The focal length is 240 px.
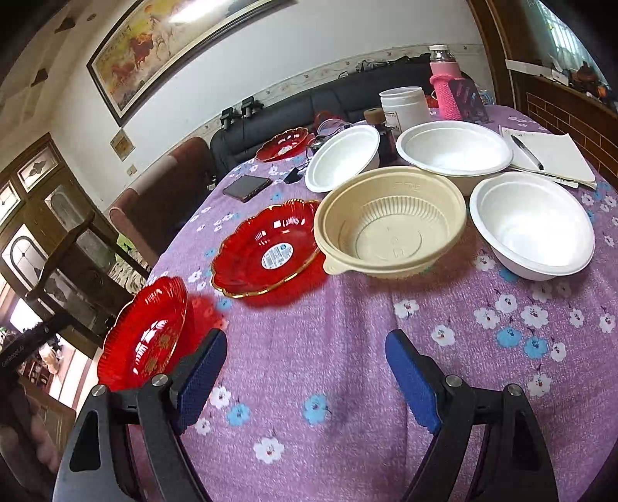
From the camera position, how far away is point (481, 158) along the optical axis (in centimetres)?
22.6

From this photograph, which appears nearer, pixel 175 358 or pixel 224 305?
pixel 175 358

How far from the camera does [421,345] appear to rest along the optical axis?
0.503 ft

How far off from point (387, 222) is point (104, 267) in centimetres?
342.7

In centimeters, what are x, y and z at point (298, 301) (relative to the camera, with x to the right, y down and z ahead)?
(-0.7, 3.5, 23.1)

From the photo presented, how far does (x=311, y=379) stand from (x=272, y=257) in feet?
0.54

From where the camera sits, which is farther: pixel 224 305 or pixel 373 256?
pixel 224 305

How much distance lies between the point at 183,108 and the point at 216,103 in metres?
0.31

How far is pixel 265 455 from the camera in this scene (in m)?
0.14

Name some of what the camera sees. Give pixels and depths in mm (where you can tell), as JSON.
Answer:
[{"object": "white jar", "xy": [404, 105], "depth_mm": 297}, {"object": "pink bottle", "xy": [443, 85], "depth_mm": 321}, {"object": "pen", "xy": [528, 153]}, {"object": "sticker", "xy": [278, 256], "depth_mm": 292}, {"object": "beige bowl", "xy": [390, 224], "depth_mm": 251}]

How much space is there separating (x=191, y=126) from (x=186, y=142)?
0.629ft

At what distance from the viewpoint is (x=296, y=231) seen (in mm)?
310

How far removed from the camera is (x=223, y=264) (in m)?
0.30

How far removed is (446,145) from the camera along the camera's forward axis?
10.29 inches

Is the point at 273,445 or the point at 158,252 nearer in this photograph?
the point at 273,445

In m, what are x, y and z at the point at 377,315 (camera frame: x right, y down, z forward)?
(0.059, 0.040, 0.185)

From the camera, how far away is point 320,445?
130mm

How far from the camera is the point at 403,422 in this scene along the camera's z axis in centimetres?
12.0
